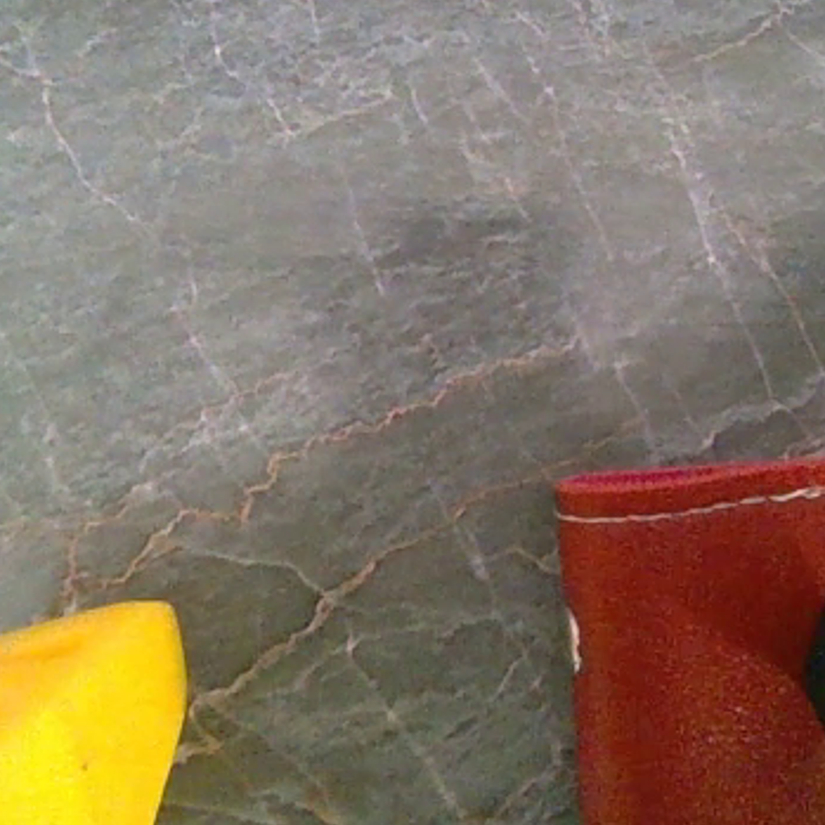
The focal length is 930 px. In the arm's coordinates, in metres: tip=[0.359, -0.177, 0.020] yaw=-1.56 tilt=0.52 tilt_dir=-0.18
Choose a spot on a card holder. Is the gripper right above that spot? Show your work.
Card holder: at (764, 561)
Spot straight below the gripper: (496, 596)
Error right in the image ≈ 0.026 m
Error up in the image ≈ 0.007 m
Image right, in the arm's axes = (cos(yaw), sin(yaw)) = (cos(-1.56), sin(-1.56)) = (0.011, -1.000)
Image up, in the arm's axes = (-sin(yaw), cos(yaw)) = (1.000, 0.011)
Move = error right · image right + error up · image up = 0.026 · (0.011, -1.000) + 0.007 · (1.000, 0.011) = (0.007, -0.026) m
Goal = tip + move = (0.359, -0.177) + (0.007, -0.026) = (0.366, -0.203) m
Distance to move = √(0.007² + (-0.026)²) = 0.027 m
Lined up (within 0.02 m)? 0.027 ≥ 0.02, so no
